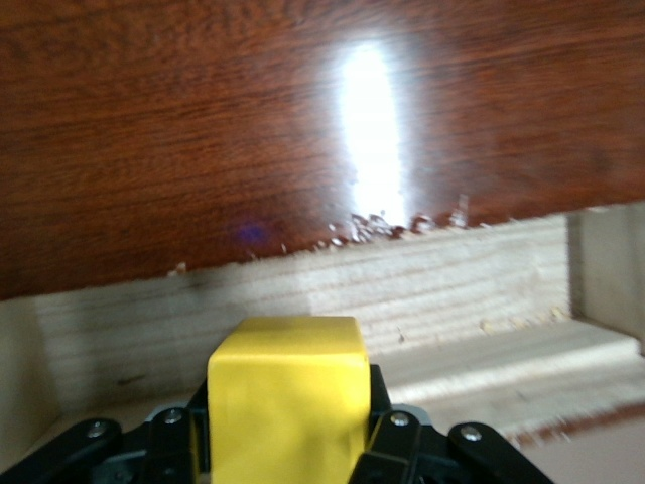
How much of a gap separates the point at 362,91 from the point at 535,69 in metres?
0.06

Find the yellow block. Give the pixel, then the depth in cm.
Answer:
(287, 393), 12.1 cm

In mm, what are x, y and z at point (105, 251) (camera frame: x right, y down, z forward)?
(-63, 2, 112)

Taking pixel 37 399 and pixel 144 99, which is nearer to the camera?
pixel 144 99

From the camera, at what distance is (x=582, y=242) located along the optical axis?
227 mm

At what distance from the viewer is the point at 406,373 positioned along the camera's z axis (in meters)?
0.19

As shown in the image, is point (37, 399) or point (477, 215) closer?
point (477, 215)

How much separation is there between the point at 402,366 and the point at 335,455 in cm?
8.7

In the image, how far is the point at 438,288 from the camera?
0.22 m

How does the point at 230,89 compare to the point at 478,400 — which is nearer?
the point at 230,89

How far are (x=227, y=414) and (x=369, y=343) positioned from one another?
108mm

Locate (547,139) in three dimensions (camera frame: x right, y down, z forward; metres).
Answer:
(0.073, -0.034, 0.127)

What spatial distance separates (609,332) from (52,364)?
29.2cm

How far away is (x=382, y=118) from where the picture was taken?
0.12 meters

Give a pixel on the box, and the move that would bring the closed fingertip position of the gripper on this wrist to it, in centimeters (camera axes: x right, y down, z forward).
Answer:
[302,121], offset (0.4, -9.6, -4.8)

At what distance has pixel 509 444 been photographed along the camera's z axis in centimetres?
10.2

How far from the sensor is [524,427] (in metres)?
0.16

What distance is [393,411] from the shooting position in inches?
4.65

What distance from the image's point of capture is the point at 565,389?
17.8cm

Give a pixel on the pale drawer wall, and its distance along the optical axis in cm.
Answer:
(403,292), 21.5 cm
